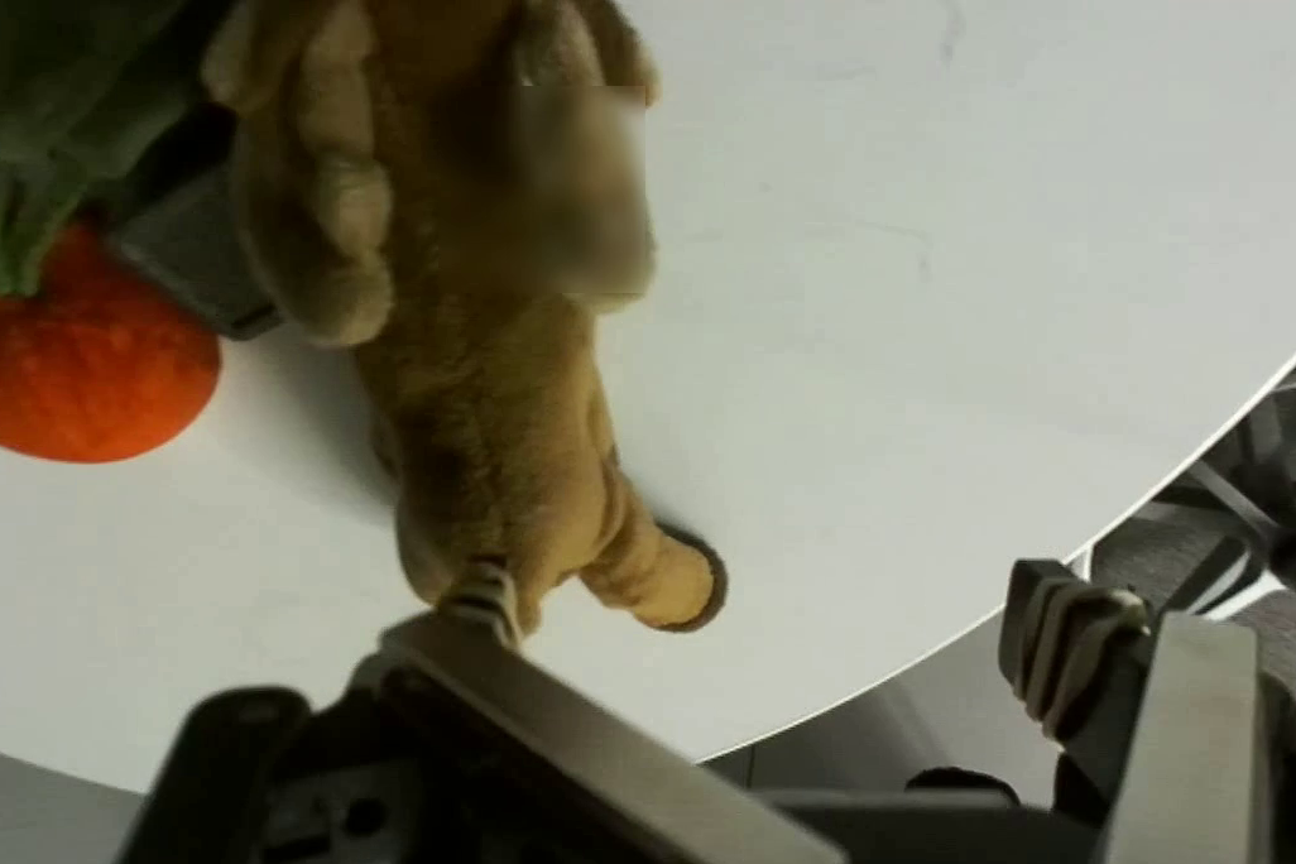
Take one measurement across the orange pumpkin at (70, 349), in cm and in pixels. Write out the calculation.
Real size ≈ 6.3 cm
Edge pixels: (49, 252), (95, 462)
Size in the image = √((95 − 49)² + (462 − 252)²) = 215 px
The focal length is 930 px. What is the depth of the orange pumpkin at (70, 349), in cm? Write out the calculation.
Depth = focal length × real size / size in the image = 930 × 6.3 / 215 = 27.3 cm
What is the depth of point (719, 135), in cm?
24.0
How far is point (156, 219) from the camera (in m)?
0.260
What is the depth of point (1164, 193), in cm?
22.3
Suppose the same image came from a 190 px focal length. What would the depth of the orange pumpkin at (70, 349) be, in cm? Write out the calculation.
Depth = focal length × real size / size in the image = 190 × 6.3 / 215 = 5.6 cm
